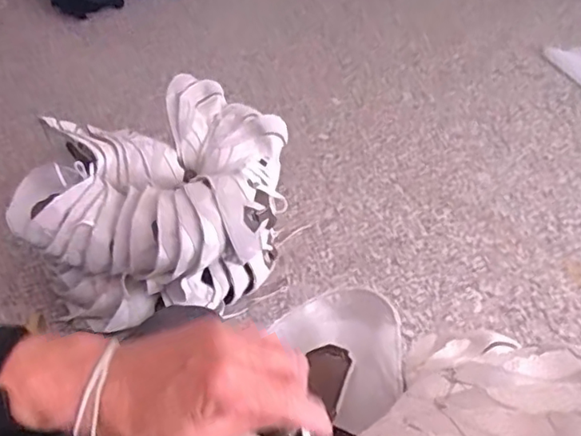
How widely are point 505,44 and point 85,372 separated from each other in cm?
139.5

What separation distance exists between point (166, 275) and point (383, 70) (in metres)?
0.791

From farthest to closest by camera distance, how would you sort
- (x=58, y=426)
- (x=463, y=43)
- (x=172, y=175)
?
(x=463, y=43) > (x=172, y=175) > (x=58, y=426)

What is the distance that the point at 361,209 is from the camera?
45.51 inches

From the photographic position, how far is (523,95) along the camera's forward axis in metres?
1.333

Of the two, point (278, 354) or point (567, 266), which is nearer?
point (278, 354)

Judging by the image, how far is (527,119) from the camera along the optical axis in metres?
1.293

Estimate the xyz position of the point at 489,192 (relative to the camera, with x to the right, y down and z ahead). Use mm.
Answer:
(386, -49, 1164)

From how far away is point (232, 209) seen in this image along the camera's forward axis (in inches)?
32.82

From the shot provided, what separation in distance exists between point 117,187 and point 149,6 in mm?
809

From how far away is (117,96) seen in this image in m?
1.349

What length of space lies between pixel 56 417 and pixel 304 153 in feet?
3.211

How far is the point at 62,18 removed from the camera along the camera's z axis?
59.91 inches

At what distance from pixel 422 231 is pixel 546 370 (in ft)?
2.404

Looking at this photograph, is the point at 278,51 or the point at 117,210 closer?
the point at 117,210

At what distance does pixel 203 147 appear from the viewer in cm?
94.9

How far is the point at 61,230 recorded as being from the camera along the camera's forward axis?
843mm

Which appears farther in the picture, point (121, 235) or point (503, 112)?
point (503, 112)

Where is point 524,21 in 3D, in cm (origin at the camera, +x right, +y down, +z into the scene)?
(57.8, -48.9, 149.2)

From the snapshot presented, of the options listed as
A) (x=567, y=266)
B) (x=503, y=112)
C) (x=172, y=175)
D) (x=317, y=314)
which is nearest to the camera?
(x=317, y=314)

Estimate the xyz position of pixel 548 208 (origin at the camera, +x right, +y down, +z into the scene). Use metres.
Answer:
(0.490, -0.018, 1.145)

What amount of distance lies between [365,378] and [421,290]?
53.1 centimetres

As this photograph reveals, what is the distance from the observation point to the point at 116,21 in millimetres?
1513
